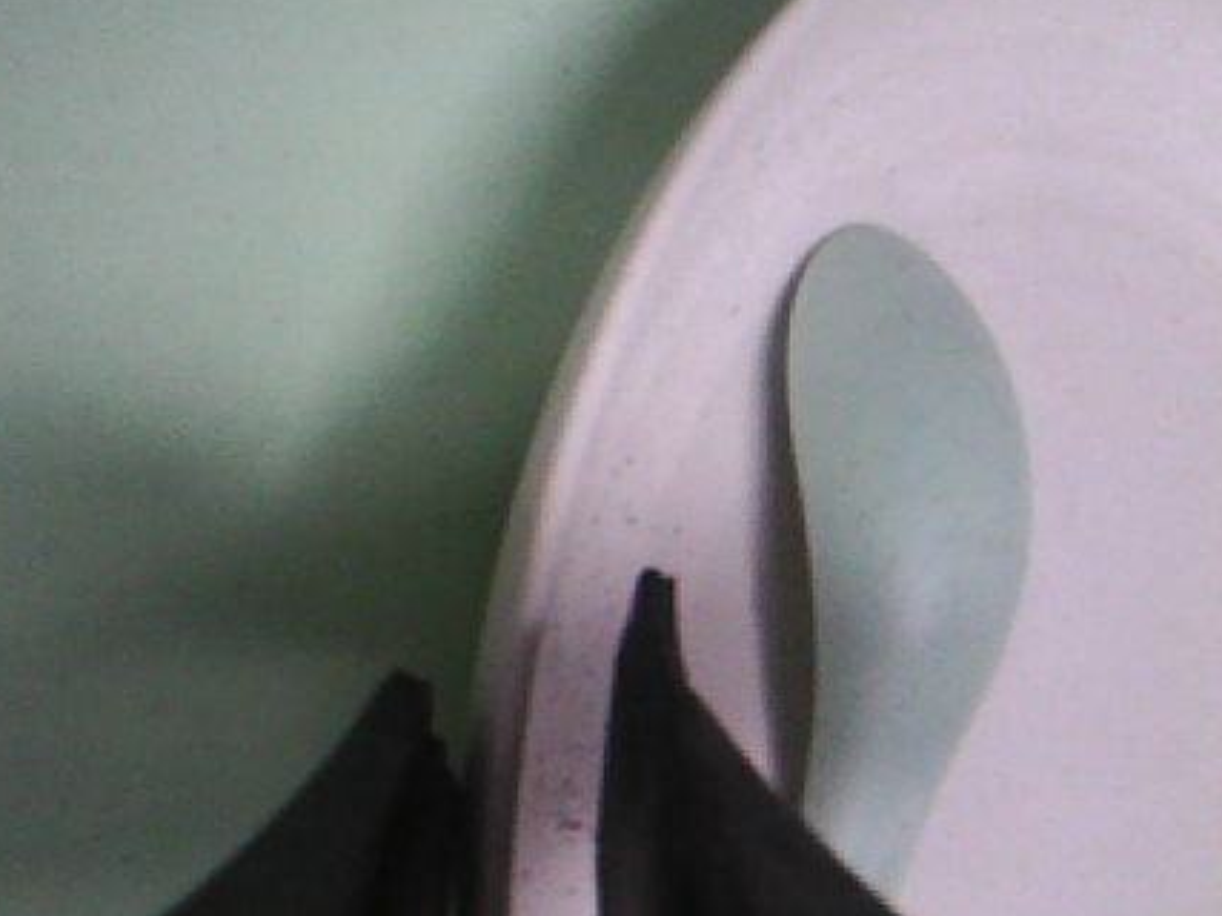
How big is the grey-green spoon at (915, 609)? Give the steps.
Physical span ≈ 7.2 cm
Endpoints: (900, 239), (924, 820)
Span in the image = sqrt((924 - 900)^2 + (820 - 239)^2) = 581 px
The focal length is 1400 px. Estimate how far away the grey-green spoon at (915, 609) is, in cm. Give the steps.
Distance from the camera = focal length * physical span / span in the image = 1400 * 7.2 / 581 = 17.3 cm
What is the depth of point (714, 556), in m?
0.159
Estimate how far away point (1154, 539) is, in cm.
21.0
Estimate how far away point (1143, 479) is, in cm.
20.9
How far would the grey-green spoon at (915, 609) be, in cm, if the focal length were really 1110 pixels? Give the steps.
Distance from the camera = focal length * physical span / span in the image = 1110 * 7.2 / 581 = 13.8 cm
